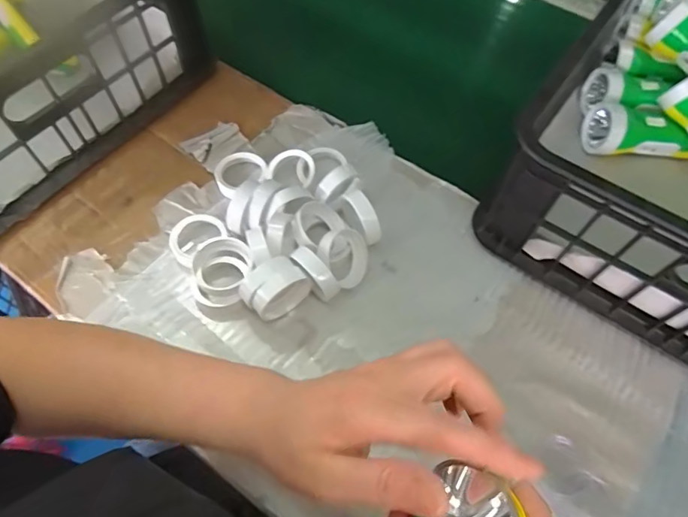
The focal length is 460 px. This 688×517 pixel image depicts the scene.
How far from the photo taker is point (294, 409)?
24.8 centimetres

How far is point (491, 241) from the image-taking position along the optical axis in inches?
17.64

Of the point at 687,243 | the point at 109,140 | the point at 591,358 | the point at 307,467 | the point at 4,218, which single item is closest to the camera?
the point at 307,467

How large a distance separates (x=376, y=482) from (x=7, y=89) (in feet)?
1.37

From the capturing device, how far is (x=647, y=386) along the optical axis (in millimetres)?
389

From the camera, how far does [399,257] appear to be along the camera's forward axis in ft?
1.47

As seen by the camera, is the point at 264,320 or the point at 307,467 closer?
the point at 307,467

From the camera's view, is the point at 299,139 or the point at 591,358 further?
the point at 299,139

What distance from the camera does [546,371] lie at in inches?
15.50

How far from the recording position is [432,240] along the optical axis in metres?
0.46

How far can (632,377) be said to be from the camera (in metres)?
0.39

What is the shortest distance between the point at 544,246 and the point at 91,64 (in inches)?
17.88

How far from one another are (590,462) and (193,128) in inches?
19.79

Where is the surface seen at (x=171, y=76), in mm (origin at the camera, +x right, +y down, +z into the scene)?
(-200, -211, 536)

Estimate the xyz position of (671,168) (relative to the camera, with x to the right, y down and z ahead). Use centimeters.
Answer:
(36.0, -9.9, 50.9)

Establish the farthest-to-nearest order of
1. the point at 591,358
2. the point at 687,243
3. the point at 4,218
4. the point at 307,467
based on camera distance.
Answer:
the point at 4,218, the point at 591,358, the point at 687,243, the point at 307,467

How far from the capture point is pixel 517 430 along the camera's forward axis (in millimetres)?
374

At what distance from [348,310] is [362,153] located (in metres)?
0.18

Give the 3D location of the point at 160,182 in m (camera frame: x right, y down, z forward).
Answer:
(-0.193, -0.080, 0.486)

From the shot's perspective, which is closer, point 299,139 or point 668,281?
point 668,281

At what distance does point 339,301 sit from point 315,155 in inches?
6.49

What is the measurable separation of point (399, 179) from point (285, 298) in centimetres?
17.9

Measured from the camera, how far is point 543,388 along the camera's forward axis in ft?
1.27
